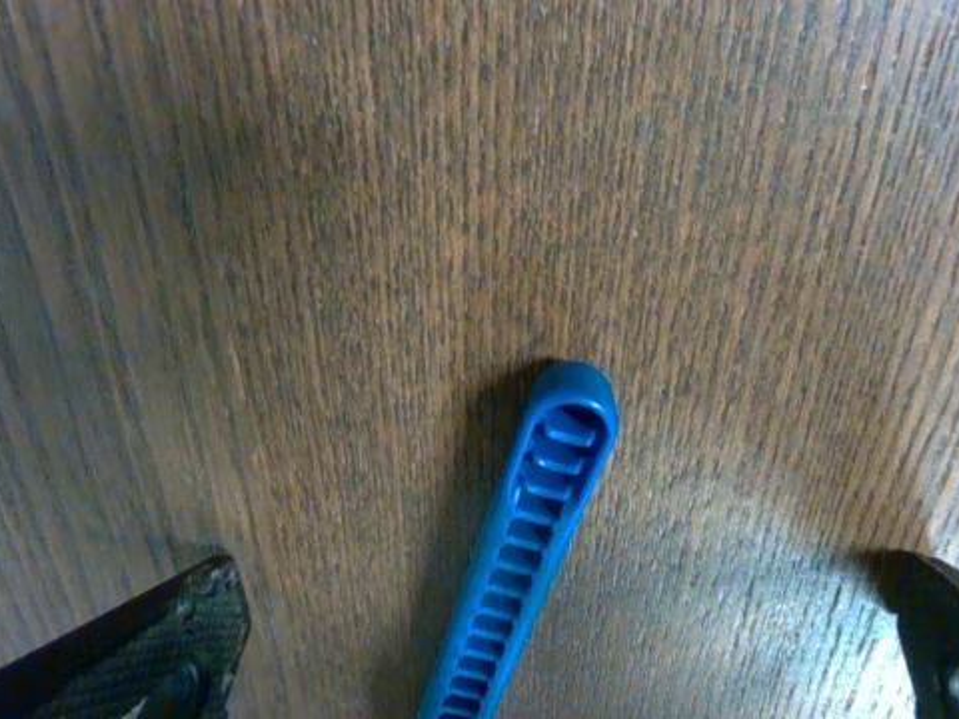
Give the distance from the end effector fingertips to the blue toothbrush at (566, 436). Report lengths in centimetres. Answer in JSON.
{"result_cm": 3.3}
